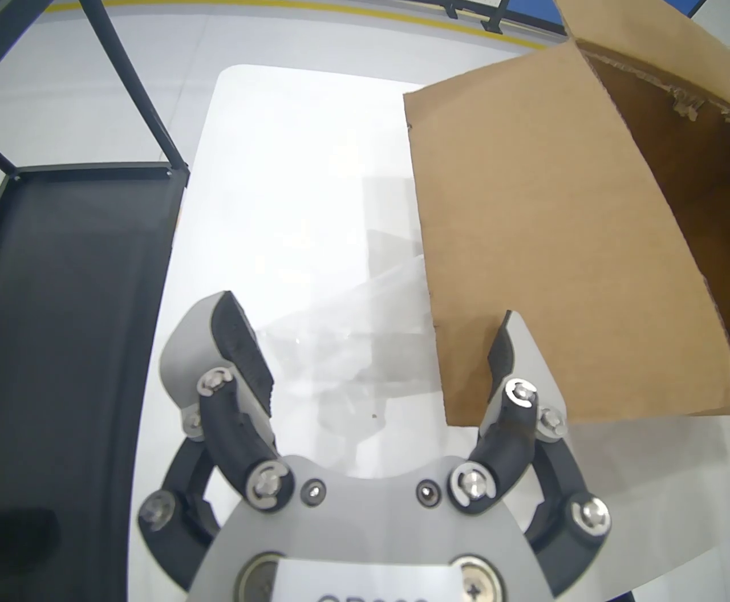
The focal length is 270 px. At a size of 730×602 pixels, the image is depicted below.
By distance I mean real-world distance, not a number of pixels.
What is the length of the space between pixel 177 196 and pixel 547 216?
2.076 ft

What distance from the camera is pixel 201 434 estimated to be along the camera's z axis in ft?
0.251

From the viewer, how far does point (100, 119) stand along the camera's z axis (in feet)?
3.261

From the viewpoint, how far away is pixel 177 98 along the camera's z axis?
112.0 centimetres

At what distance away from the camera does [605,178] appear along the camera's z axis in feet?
0.435

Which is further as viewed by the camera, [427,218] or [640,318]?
[427,218]

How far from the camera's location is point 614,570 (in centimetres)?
19.9

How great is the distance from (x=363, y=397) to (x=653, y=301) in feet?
0.617

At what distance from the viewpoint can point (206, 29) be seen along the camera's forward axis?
1.320 metres

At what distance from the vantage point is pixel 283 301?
23.9 centimetres

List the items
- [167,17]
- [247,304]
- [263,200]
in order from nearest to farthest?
[247,304] → [263,200] → [167,17]

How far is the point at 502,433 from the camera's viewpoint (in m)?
0.072

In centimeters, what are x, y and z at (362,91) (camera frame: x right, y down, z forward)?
(-1.4, -27.7, 35.0)

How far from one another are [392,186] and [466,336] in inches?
8.90

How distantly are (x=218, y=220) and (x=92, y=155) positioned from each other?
1.217 meters

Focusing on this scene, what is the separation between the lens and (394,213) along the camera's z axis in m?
0.290

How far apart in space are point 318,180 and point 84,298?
0.469 metres

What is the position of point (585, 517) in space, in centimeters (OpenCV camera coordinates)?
(5.1, 5.2, 6.0)

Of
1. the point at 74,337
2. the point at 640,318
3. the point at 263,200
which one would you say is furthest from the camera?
the point at 74,337

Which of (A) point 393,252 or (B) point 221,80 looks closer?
(A) point 393,252

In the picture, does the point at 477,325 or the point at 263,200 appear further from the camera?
the point at 263,200

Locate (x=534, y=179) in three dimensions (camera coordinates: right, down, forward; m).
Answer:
(0.089, -0.067, 0.146)

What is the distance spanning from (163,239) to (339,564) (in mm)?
604
